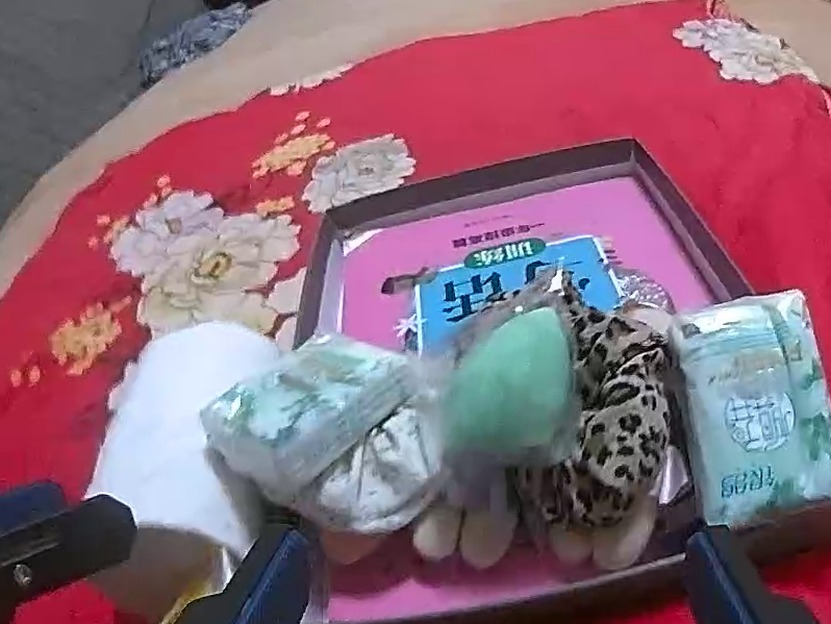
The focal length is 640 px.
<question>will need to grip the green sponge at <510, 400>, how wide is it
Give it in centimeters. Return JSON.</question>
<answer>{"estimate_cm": 4.7}</answer>
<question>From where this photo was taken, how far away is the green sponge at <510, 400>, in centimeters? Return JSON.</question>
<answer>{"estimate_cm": 21.8}</answer>
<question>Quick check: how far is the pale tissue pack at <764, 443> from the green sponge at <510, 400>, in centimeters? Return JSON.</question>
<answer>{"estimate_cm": 8.7}</answer>
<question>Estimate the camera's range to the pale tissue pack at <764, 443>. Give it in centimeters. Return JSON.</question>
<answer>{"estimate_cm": 19.9}</answer>
